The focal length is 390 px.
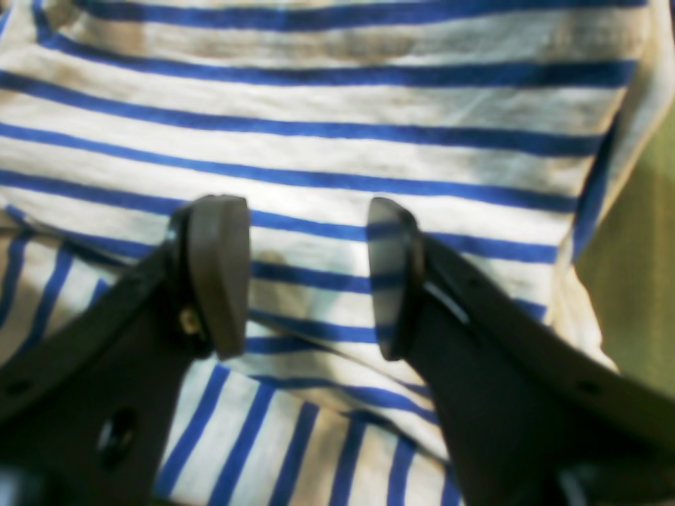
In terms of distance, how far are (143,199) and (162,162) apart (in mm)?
16

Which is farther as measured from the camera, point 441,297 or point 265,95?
point 265,95

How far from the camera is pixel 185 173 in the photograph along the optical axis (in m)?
0.142

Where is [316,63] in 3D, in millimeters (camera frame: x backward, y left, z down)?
(-129, 7, -63)

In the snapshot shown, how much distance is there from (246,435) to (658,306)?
0.161 meters

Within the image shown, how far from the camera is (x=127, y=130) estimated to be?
144mm

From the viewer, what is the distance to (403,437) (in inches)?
5.34

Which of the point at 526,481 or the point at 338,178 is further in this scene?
the point at 338,178

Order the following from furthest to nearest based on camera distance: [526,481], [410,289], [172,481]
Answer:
[172,481] > [410,289] > [526,481]

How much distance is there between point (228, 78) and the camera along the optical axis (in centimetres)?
13.8

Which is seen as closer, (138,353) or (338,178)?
(138,353)

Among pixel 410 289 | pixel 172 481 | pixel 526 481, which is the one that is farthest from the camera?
pixel 172 481

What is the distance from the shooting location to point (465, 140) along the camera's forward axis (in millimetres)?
121

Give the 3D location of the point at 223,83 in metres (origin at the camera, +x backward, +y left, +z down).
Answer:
(-0.139, 0.042, -0.063)

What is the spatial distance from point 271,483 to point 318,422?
0.025 metres

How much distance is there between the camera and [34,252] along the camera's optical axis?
14.4cm

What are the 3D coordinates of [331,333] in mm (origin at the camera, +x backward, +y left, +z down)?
(-134, 2, 28)

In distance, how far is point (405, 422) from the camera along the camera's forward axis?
0.131 metres

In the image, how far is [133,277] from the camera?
0.081 meters

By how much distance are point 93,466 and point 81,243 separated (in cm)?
10.9

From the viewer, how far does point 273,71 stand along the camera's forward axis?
134 mm

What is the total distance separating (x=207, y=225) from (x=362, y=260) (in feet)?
0.213

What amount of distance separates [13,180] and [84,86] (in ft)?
0.153
